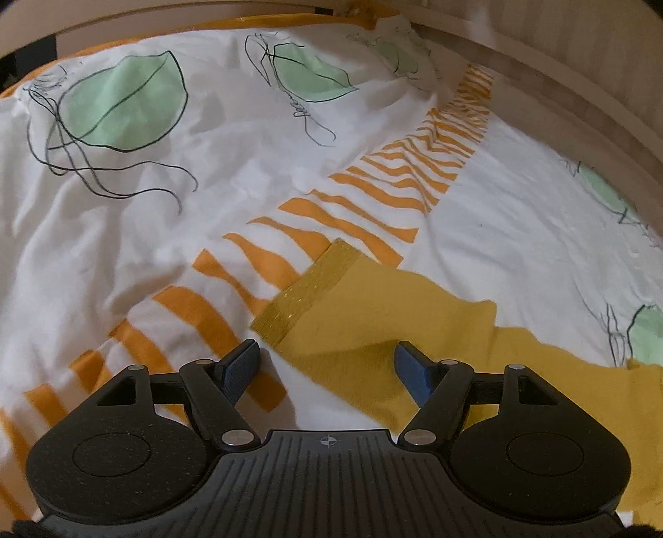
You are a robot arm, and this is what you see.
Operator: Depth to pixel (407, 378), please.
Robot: 12.2 cm.
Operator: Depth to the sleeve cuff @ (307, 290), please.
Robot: 15.6 cm.
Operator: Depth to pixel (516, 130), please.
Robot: 51.1 cm.
